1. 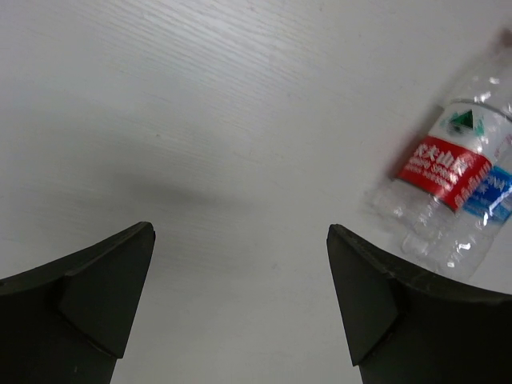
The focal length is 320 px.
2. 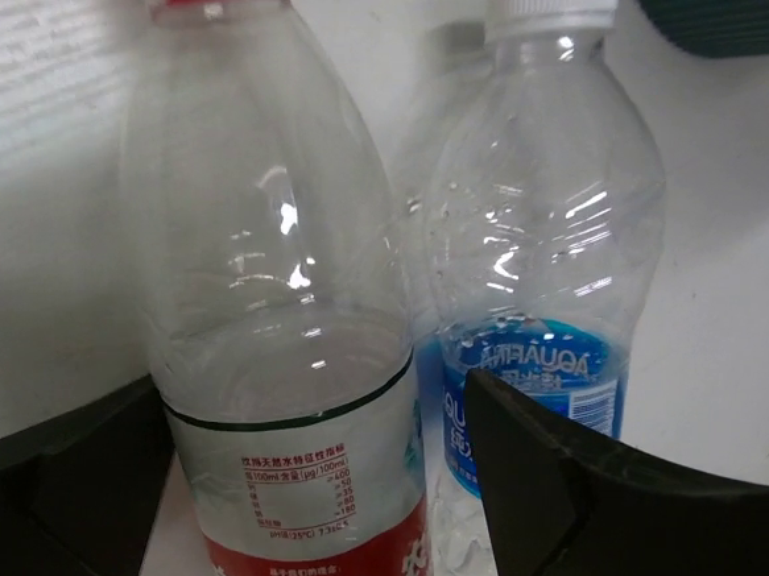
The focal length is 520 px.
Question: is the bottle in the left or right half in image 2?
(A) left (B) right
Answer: A

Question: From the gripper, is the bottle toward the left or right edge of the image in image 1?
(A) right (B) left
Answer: A

